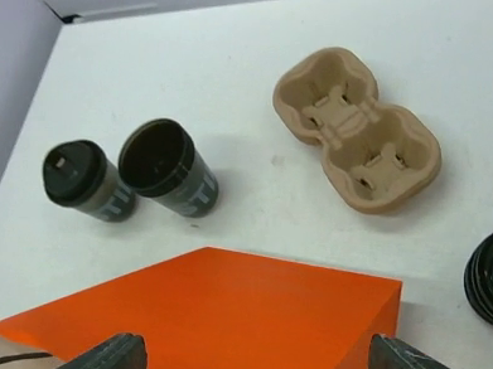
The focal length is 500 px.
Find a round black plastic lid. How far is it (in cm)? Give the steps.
Pixel: (73, 168)
Edges: (75, 141), (75, 205)
Size in pixels = 205 - 141 = 64 px
Real size: about 7.9 cm
Depth = focal length * real size / size in pixels = 500 * 7.9 / 64 = 61.7 cm
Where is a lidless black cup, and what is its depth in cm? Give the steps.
Pixel: (163, 166)
Edges: (132, 134), (209, 211)
Size in pixels = sqrt((209 - 132)^2 + (211 - 134)^2) = 109 px
Real size: about 12.5 cm
Depth = focal length * real size / size in pixels = 500 * 12.5 / 109 = 57.3 cm
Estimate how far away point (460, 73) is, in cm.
55.5
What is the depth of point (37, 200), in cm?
75.3
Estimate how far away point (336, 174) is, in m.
0.501
